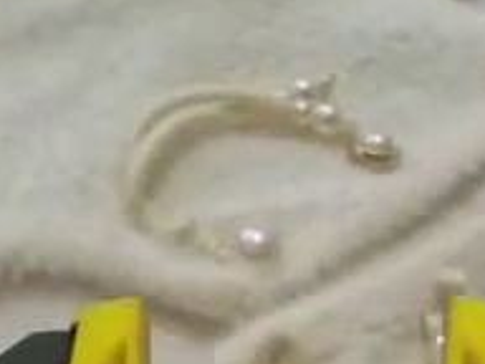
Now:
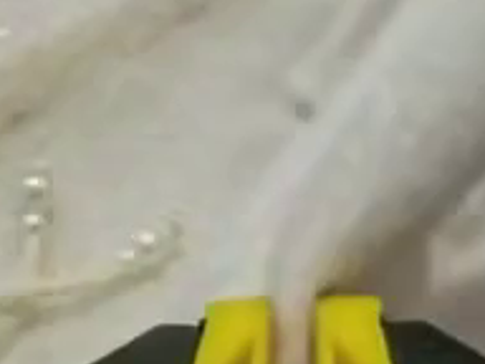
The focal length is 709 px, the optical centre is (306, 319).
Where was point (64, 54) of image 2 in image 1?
[438, 169]
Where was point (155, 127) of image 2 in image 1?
out of view
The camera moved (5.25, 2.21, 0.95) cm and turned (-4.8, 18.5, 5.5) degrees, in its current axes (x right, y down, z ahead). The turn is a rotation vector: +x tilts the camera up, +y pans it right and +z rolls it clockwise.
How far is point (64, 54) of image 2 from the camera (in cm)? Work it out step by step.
Same point in image 1: (438, 169)
Lens distortion: too large to triangulate
Depth: about 26.0 cm
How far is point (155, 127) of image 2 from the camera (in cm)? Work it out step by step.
Same point in image 1: out of view, so can't triangulate
Depth: about 26.8 cm
